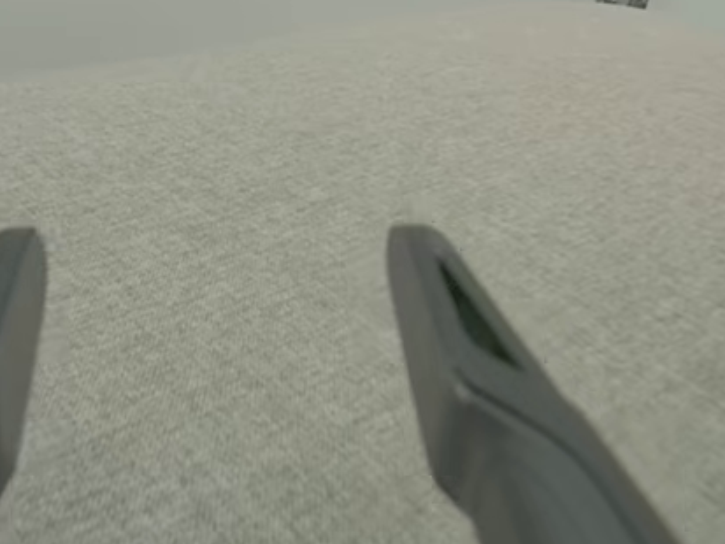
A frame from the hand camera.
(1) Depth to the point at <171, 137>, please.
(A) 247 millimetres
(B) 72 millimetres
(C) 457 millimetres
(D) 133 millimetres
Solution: A
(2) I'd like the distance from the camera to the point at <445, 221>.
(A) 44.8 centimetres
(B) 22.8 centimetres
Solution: B
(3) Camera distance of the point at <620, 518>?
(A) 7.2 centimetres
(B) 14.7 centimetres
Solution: A
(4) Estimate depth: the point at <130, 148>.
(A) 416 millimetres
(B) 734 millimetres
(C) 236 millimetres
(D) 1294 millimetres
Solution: C
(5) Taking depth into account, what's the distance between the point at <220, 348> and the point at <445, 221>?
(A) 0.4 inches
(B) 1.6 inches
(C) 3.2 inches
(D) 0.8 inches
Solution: C
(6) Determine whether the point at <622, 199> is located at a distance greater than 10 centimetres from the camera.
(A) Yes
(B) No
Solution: A
